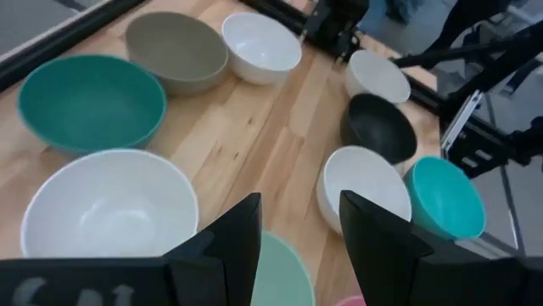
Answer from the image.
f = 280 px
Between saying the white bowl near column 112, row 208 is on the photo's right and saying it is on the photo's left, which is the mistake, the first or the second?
The first.
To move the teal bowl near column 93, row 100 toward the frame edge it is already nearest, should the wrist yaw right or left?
Right.
